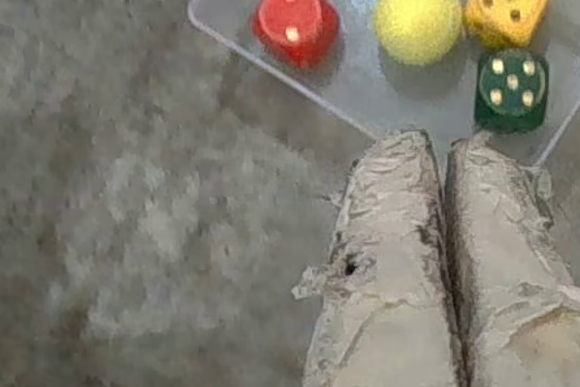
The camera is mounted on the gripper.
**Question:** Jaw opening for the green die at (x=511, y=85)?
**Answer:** roughly 4.9 centimetres

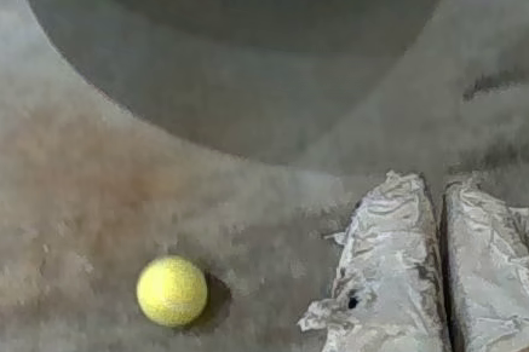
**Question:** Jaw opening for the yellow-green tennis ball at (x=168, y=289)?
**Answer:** roughly 6.6 centimetres

